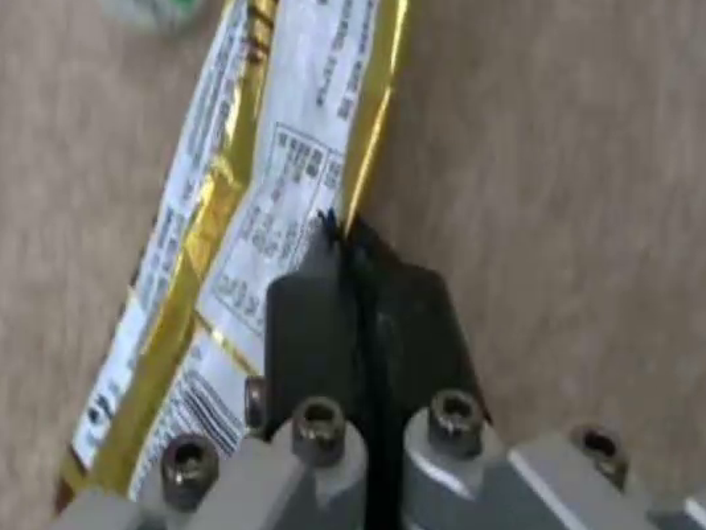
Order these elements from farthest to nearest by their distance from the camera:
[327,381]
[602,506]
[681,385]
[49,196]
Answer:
[49,196]
[681,385]
[327,381]
[602,506]

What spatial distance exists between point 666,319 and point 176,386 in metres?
0.111

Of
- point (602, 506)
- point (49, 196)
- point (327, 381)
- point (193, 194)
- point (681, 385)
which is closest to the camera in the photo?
point (602, 506)

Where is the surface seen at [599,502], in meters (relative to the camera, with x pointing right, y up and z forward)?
(0.027, -0.020, 0.076)

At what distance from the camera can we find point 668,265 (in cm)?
14.5

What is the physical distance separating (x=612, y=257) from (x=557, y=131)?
26 millimetres

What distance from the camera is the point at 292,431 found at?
9.4cm

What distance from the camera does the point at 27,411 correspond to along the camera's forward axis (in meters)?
0.179

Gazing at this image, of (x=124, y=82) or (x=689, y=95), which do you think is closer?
(x=689, y=95)

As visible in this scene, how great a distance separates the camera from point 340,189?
142 mm

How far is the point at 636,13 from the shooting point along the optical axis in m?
0.159

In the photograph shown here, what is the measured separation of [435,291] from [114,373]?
93 mm

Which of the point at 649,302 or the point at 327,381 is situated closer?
the point at 327,381

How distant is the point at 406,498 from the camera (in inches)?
3.76

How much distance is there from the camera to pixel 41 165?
0.652 feet

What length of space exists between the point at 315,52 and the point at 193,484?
0.272 ft

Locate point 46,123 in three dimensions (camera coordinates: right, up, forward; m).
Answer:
(-0.100, 0.035, 0.202)

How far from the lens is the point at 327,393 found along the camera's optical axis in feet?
0.336

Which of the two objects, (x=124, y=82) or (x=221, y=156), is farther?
(x=124, y=82)

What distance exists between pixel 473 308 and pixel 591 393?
0.092 ft

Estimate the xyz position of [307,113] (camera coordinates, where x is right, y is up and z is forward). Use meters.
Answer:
(-0.010, 0.026, 0.146)

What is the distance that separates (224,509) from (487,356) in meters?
0.088

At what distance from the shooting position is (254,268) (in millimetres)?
153
